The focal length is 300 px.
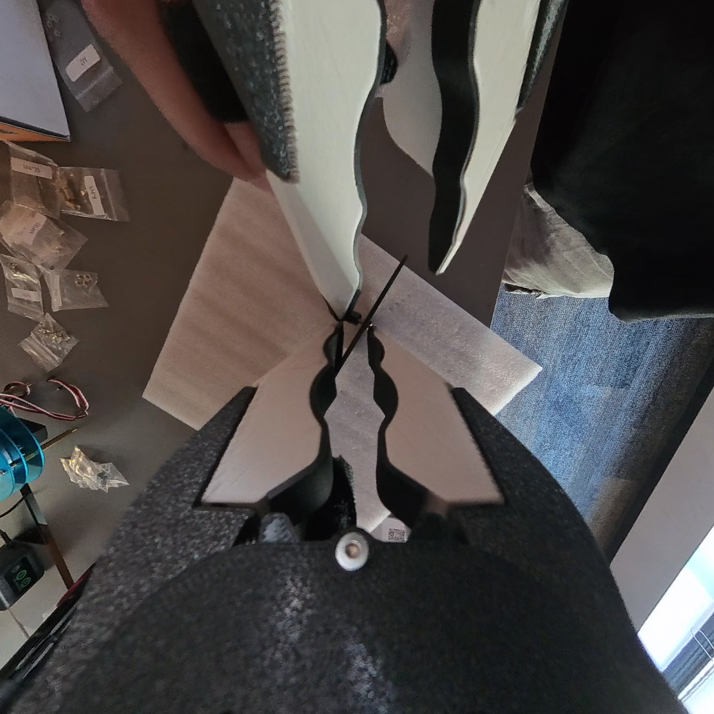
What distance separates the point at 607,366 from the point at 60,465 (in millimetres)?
1777

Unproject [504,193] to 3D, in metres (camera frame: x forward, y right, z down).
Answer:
(0.228, 0.112, -0.124)

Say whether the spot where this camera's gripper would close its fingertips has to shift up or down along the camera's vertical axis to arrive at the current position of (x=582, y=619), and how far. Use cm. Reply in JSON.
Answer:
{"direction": "down", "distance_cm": 5.5}

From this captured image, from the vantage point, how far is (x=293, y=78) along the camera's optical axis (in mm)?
64

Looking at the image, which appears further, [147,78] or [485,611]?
[147,78]

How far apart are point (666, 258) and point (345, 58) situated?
36.0 centimetres

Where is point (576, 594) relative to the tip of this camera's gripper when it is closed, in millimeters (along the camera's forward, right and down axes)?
(-103, 37, 54)

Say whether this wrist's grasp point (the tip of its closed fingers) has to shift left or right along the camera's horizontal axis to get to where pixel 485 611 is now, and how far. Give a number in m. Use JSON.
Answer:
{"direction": "right", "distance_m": 0.019}

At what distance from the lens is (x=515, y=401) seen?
1.445 metres

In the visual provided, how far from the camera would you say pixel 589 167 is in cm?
27.6

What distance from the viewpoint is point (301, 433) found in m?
0.079

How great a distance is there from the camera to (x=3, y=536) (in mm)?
468

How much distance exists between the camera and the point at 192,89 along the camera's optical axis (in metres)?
0.078

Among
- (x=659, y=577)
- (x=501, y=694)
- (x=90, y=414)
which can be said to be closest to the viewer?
(x=501, y=694)

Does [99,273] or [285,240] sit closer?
[285,240]

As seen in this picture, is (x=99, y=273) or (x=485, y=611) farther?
(x=99, y=273)

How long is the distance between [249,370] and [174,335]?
0.270ft

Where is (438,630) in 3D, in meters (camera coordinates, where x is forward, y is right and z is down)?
(0.043, 0.012, 0.039)

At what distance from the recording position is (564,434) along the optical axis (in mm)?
1482

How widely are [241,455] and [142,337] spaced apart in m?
0.314

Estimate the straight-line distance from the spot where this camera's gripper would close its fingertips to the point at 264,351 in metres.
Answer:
0.173

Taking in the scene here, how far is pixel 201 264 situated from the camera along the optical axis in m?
0.274

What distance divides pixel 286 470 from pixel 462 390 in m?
0.058

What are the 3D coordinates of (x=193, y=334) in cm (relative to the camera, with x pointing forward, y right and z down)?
(30.2, -16.5, -2.3)

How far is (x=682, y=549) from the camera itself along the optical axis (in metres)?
1.298

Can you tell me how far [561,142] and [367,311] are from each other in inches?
9.59

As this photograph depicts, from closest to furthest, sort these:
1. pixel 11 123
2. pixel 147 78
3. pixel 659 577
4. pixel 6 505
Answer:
pixel 147 78 < pixel 11 123 < pixel 6 505 < pixel 659 577
